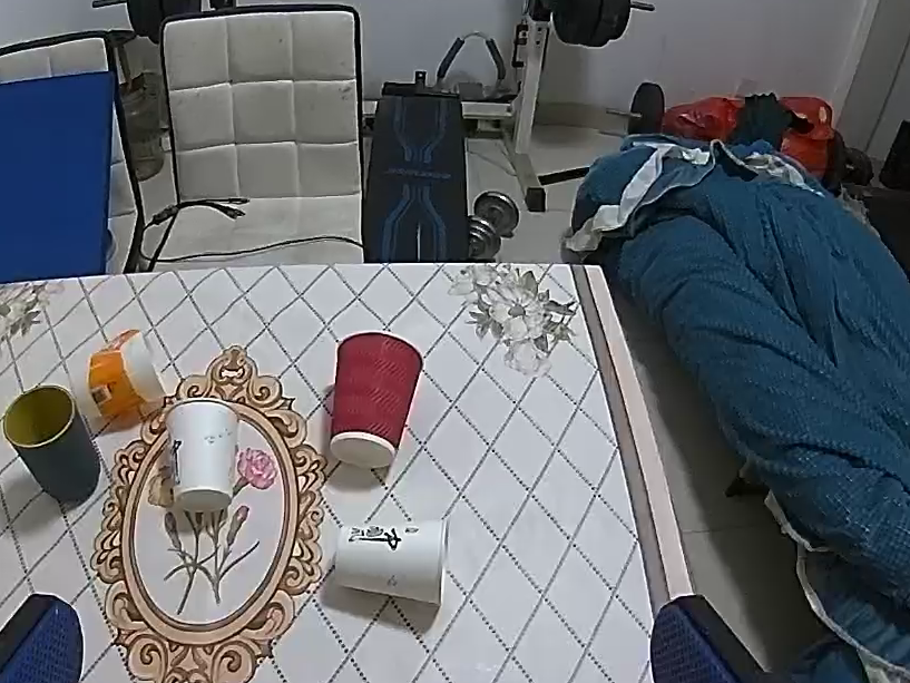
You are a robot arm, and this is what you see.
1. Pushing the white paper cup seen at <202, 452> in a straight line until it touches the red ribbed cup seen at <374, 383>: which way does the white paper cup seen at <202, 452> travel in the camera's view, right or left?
right
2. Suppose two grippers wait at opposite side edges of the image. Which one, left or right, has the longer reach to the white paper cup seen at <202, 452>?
right
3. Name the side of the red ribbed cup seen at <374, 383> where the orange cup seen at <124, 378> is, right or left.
left
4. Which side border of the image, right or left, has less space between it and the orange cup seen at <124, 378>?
left
